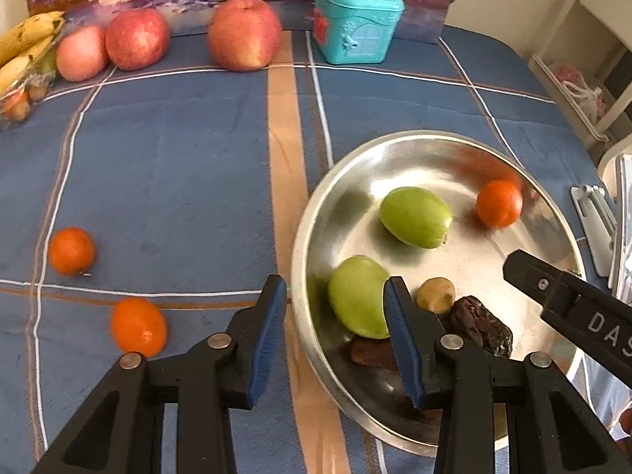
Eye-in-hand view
<question>Compared with the small orange at x=139, y=329, is the round steel bowl at x=341, y=226 further right or left in the photo?</question>
<answer>Right</answer>
<question>With the small orange at x=139, y=329 as the fixed target, is the green fruit at x=413, y=214 moved down or up in the image?</question>
<answer>Down</answer>
<question>How should the green fruit at x=413, y=214 be displaced, using the camera's left/right, up/down and forward/back directions, so that it sits where the round steel bowl at x=341, y=226 is?</question>
<answer>4.6 centimetres to the left, 0.8 centimetres down and 1.1 centimetres forward</answer>
